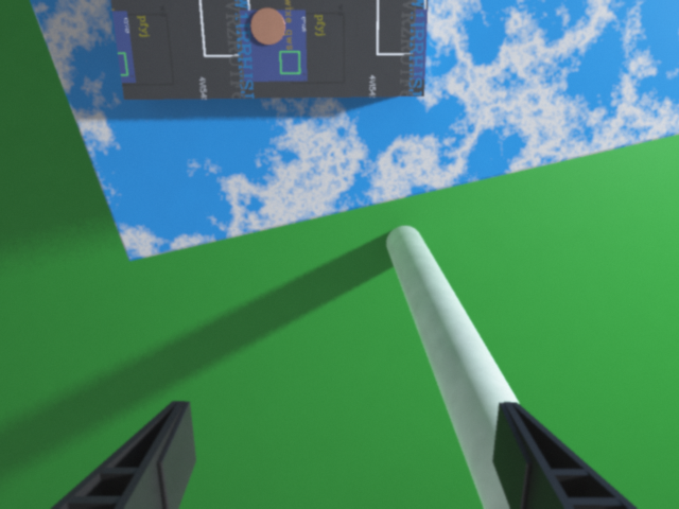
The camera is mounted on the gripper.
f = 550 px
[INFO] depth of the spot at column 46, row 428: 155.5 cm
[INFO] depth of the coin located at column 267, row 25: 35.1 cm
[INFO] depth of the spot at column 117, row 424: 155.9 cm
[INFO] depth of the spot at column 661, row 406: 160.9 cm
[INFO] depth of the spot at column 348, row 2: 35.0 cm
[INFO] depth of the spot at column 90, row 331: 146.1 cm
